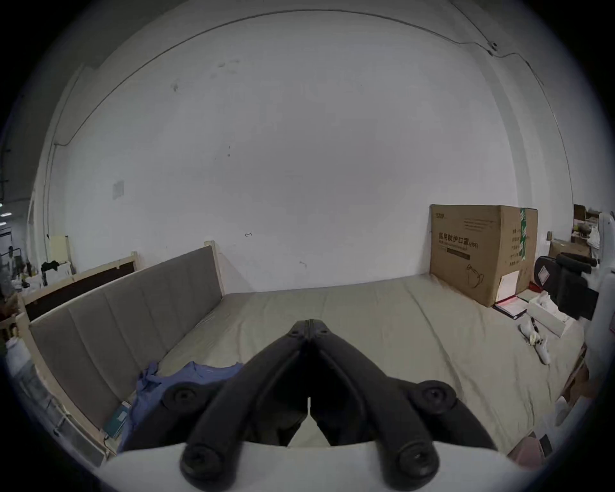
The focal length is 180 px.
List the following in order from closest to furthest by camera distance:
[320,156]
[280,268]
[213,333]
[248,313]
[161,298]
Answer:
1. [161,298]
2. [213,333]
3. [248,313]
4. [320,156]
5. [280,268]

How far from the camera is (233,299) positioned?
1.062 metres

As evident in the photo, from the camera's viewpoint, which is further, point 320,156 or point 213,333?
point 320,156

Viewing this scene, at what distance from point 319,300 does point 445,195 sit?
3.731 ft

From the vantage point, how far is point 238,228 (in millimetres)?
1112

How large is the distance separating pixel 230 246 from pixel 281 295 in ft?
1.525

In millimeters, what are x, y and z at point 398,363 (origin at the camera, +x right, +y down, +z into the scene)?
(284, 365, 449)

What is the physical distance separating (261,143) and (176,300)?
101.4 centimetres

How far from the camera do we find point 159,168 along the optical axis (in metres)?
1.038

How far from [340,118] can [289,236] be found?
0.834 metres

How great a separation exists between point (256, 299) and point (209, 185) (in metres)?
0.806

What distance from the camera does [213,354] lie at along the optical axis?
1.828 ft

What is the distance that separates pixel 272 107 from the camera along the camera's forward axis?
3.149 feet

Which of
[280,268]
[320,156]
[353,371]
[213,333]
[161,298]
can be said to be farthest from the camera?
[280,268]

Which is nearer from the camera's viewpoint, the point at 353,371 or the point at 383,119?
the point at 353,371

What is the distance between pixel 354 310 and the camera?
0.823 m

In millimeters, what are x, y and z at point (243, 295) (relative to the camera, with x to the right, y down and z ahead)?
(-424, 322, 1131)

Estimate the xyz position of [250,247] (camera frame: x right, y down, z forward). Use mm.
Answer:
(-369, 6, 1134)

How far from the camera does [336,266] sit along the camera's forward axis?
1144 mm

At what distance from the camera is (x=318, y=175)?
1.044 m

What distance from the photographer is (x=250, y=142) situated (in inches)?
39.73

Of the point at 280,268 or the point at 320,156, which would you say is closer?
the point at 320,156

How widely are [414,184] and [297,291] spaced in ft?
3.406
